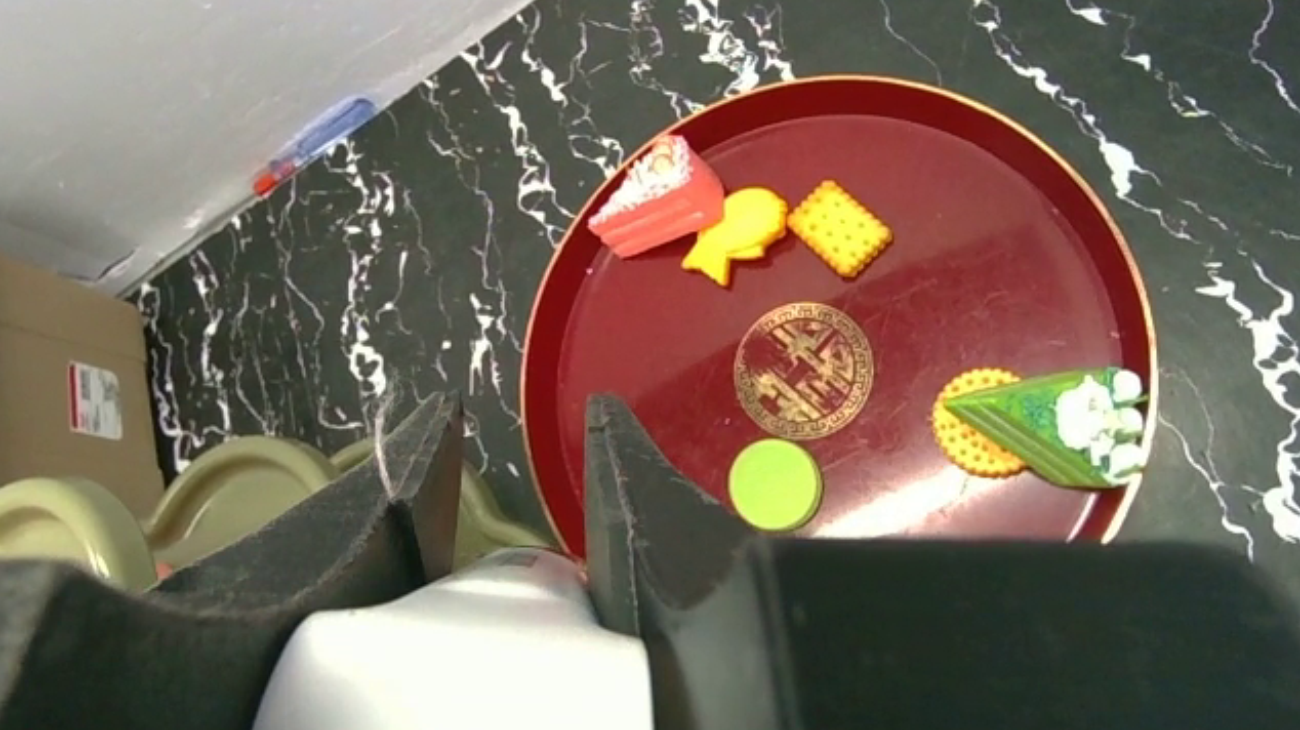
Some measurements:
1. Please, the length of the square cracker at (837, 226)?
It's 0.047 meters long.
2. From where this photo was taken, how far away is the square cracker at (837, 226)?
The depth is 0.451 meters.
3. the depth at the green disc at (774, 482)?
0.435 meters or so.
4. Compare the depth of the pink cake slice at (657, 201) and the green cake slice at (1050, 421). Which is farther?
The pink cake slice lies farther out.
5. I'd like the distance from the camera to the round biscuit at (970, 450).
The camera is 0.394 meters from the round biscuit at (970, 450).
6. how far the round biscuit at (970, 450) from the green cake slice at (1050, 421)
Roughly 0.050 meters in a straight line.
